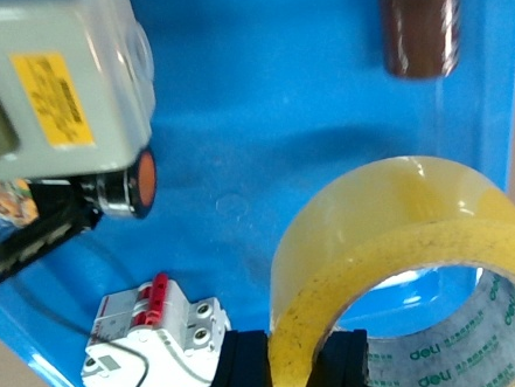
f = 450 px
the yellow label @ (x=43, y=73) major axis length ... 2.8 cm
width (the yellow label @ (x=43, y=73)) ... 1.3 cm
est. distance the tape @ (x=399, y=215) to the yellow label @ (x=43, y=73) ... 10.6 cm
